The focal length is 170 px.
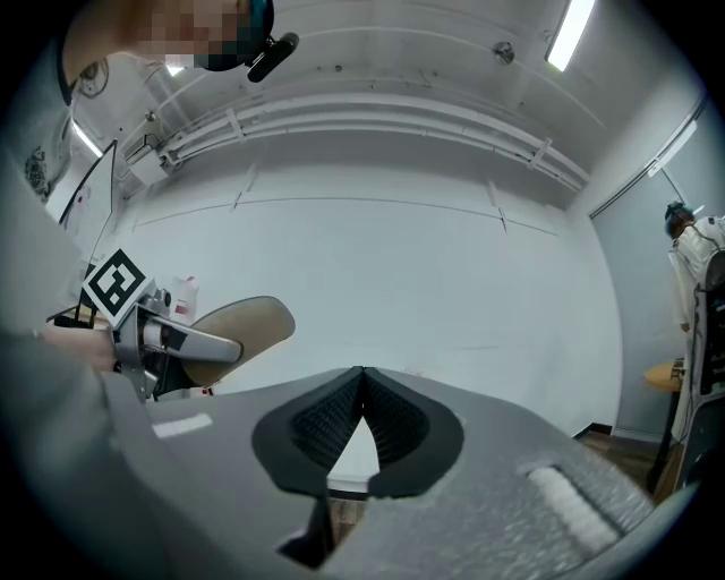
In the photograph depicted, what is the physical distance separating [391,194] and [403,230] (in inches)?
14.13

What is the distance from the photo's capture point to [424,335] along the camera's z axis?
37.13 inches

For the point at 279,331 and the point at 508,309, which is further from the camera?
the point at 508,309

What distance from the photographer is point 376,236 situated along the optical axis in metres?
1.14

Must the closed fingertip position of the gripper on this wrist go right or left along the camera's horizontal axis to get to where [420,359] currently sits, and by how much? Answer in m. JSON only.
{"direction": "right", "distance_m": 0.332}

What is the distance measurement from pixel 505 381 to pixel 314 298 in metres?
1.34

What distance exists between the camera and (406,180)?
134.1cm

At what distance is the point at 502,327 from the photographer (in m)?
0.93

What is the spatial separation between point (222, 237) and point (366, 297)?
1308 mm

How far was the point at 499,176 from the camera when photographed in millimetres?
1393

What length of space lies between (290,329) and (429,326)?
885 mm

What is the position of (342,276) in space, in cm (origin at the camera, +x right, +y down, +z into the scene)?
(-13.0, -6.0, 105.6)

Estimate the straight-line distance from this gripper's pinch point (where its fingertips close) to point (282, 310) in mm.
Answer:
179

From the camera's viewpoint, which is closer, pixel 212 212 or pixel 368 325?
pixel 368 325

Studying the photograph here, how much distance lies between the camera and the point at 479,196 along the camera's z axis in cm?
129.6

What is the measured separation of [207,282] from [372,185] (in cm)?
154.5

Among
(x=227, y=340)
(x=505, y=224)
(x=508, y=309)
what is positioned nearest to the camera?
(x=227, y=340)

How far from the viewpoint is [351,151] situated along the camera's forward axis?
147.7 centimetres

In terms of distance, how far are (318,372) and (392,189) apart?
55.51 inches

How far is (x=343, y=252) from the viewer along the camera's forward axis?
110.6 centimetres

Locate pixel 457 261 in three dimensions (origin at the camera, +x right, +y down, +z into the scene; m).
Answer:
(0.638, -0.174, 1.077)

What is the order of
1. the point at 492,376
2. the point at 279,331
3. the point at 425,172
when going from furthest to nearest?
the point at 425,172 > the point at 492,376 > the point at 279,331

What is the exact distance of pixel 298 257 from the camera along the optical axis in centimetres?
109.9

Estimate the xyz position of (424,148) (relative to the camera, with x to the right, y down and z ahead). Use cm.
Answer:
(65.6, -149.1, 150.1)

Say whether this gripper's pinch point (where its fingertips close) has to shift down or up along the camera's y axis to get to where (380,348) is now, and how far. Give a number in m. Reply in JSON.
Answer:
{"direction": "down", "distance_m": 0.295}

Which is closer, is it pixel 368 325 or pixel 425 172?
pixel 368 325

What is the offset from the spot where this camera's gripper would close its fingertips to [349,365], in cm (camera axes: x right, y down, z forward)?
(-7.2, 38.7, 79.8)
